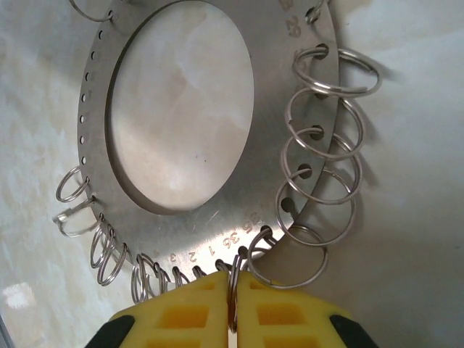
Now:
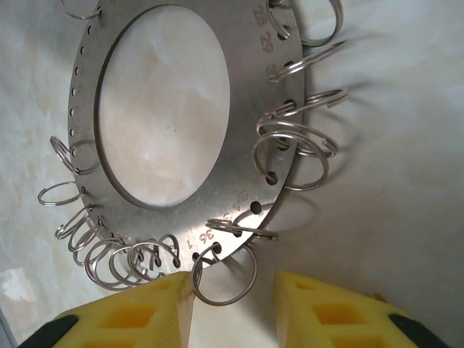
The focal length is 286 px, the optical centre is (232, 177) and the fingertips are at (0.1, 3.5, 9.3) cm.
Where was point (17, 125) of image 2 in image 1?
[28, 142]
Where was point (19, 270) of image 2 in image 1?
[28, 290]
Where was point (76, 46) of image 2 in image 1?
[87, 54]
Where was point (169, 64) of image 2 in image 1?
[198, 89]
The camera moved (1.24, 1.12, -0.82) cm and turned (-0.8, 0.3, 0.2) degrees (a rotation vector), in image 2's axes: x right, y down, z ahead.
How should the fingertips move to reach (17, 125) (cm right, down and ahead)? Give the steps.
Match in image 1: (28, 142)
Lens distortion: small
Corrected for the turn = (28, 142) rotated by (0.8, -0.3, -0.2) degrees = (25, 139)
Shift in y = 139 - 125 = 14 px
Pixels from centre = 139 - 177 = -38 px
Depth = (focal length * move down - pixels from centre * move ahead) / shift = (286 * 1.12 - (-38) * (-0.82)) / 14 = (320.32 - 31.16) / 14 = 289.16 / 14 = 20.7 cm
Right of the camera ~ -15.8 cm
Down from the camera ~ -3.8 cm
From the fingertips = (right, down, depth) - fingertips = (-15.8, -3.8, 20.7) - (0.1, 3.5, 9.3) = (-15.9, -7.3, 11.4) cm
Would closing now pinch that exact spot? no
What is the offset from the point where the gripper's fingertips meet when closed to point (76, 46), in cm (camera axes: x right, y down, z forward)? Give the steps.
Match in image 1: (87, 54)
Lens distortion: small
Corrected for the turn = (87, 54) rotated by (0.8, -0.3, -0.2) degrees = (84, 49)
Shift in x = 84 - 76 = 8 px, too small to triangulate
Estimated depth ~ 16.0 cm
Right of the camera = (x - centre x) * depth / focal length = (76 - 232) * 16.0 / 286 = -8.7 cm
Down from the camera = (y - centre y) * depth / focal length = (46 - 177) * 16.0 / 286 = -7.3 cm
From the fingertips = (right, down, depth) - fingertips = (-8.7, -7.3, 16.0) - (0.1, 3.5, 9.3) = (-8.8, -10.8, 6.7) cm
Would closing now pinch that exact spot? no
